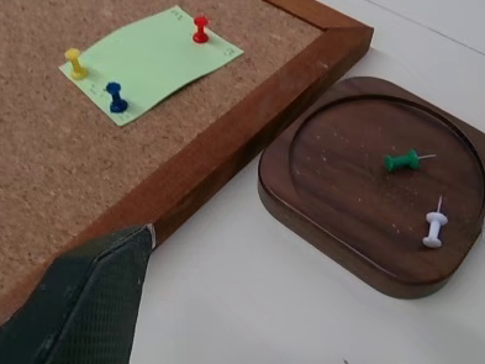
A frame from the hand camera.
Do you know how wide the tray is in inches? A gripper closing on the tray needs an opening of about 3.5 inches.
How far away does the green pin seen at (400, 161) sit from the point where this was shot in inches? The z-distance from the camera to the green pin seen at (400, 161) is 7.9 inches.
I'd like to know the distance between the green note and the white pin seen at (432, 226). Report lengths in inches. The distance separating the green note and the white pin seen at (432, 226) is roughly 5.8 inches.
